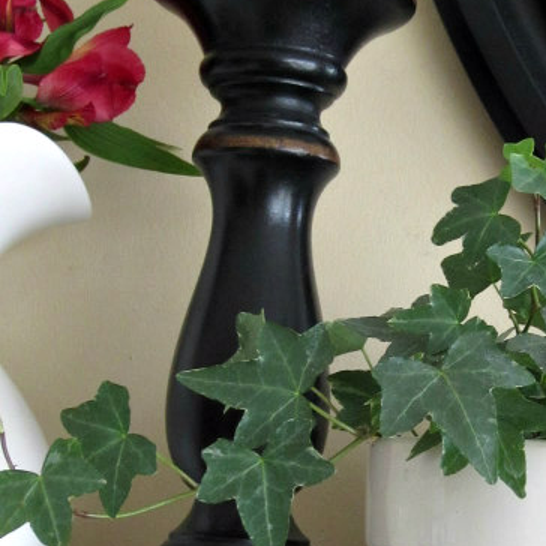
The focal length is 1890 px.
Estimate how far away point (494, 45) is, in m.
0.794
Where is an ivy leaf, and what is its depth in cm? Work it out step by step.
Location: (266, 380)
Edge pixels: (224, 405), (329, 341)
Size in the image = sqrt((329 - 224)^2 + (405 - 341)^2) = 123 px
True size: about 4.1 cm
Depth = focal length * true size / size in the image = 1890 * 4.1 / 123 = 63.0 cm
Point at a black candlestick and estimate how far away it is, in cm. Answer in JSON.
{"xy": [257, 267], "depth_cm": 70.9}
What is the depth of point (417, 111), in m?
0.827
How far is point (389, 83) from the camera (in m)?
0.832
